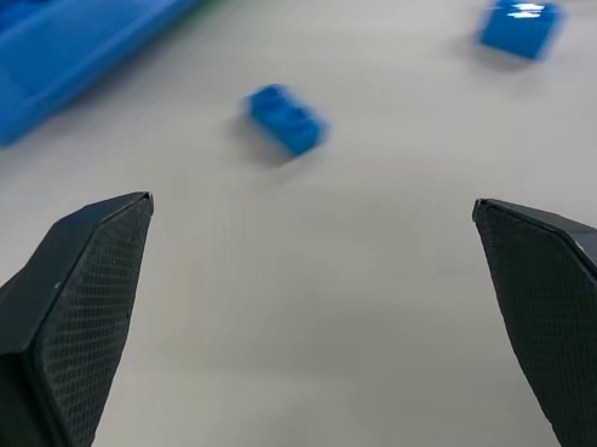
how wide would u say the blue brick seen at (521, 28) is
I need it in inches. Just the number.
1.2
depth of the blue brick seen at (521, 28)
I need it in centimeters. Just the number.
22.6
